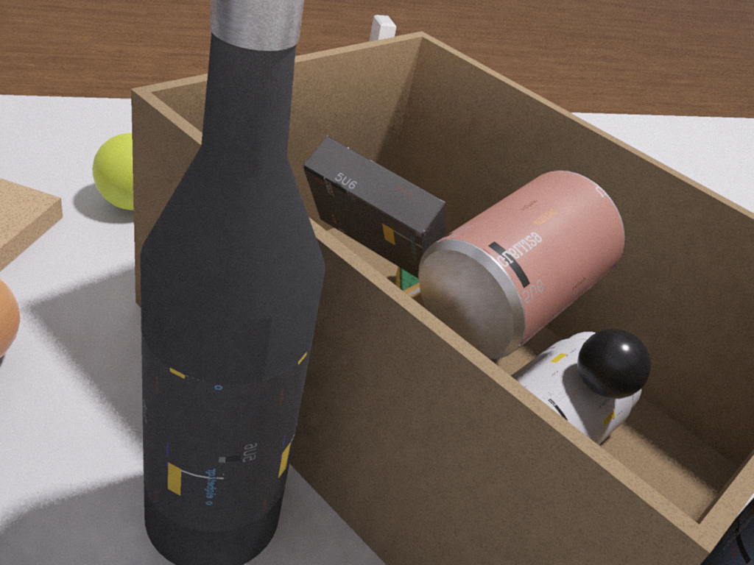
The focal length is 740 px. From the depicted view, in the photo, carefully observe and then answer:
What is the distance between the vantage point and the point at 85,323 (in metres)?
0.52

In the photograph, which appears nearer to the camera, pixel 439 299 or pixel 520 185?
pixel 439 299

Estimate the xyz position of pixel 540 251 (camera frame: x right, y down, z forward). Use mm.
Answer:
(87, -16, 396)

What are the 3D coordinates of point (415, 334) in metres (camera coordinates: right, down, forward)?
(0.017, 0.023, 0.333)

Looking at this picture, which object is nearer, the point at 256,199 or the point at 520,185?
the point at 256,199

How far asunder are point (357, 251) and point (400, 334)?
303 mm

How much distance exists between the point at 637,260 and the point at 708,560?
0.22 meters

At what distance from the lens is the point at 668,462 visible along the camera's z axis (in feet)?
1.70

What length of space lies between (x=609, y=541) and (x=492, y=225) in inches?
6.87

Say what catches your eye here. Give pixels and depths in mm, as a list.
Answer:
- ball (614, 363): 432 mm
- box (374, 204): 443 mm

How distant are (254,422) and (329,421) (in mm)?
90

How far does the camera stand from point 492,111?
57.1cm

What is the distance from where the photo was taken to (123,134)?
23.63 inches

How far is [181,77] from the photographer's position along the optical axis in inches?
86.18

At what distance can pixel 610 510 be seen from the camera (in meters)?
0.29

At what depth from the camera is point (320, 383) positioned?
404 millimetres

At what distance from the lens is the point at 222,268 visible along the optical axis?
0.28 metres

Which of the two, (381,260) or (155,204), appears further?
(381,260)
